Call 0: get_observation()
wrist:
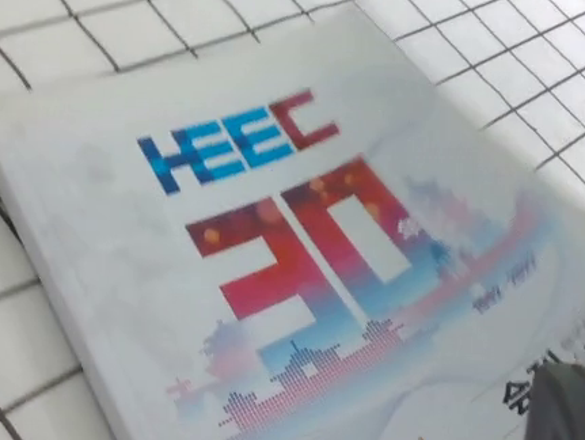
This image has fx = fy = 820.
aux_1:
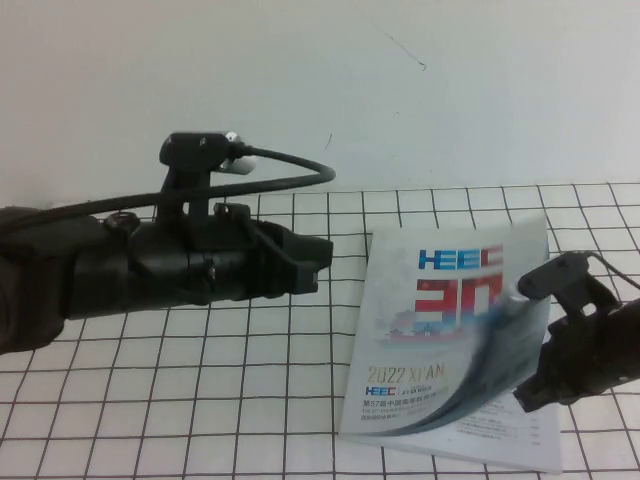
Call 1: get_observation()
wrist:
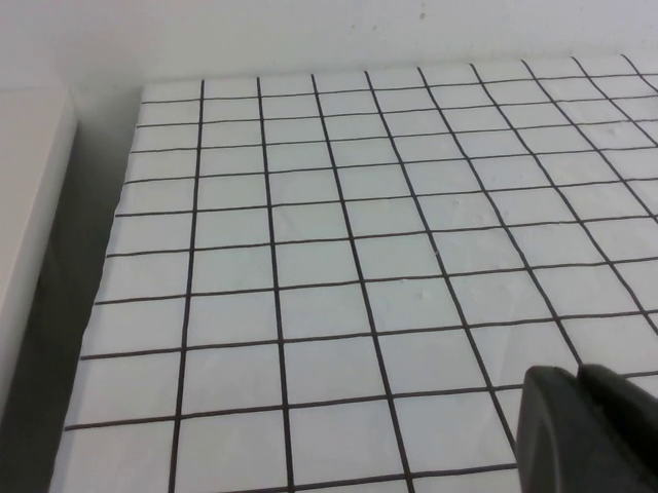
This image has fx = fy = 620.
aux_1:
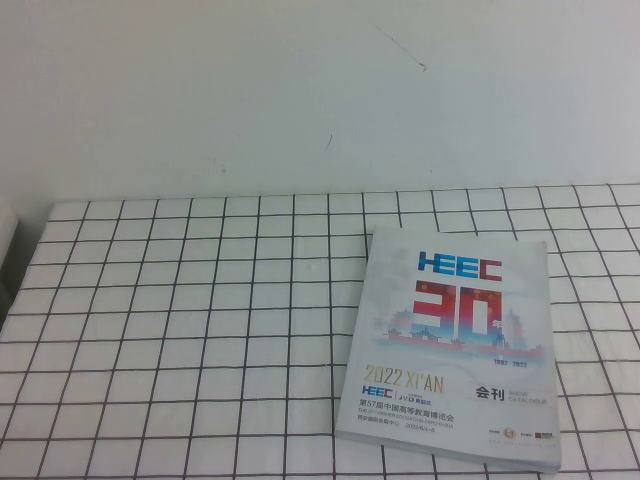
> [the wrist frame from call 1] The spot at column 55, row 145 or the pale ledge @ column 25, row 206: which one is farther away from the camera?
the spot at column 55, row 145
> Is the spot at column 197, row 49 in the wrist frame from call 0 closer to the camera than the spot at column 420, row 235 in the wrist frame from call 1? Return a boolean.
false
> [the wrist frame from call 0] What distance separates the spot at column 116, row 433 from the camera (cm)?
33.0 centimeters
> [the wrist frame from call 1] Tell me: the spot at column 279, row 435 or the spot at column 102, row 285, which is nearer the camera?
the spot at column 279, row 435
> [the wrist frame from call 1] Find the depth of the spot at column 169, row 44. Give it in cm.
53.0 centimeters
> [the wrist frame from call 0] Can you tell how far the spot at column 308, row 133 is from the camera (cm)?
49.0 centimeters
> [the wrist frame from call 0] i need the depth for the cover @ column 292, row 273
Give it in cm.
41.8 centimeters
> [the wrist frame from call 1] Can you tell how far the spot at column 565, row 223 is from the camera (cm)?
40.4 centimeters
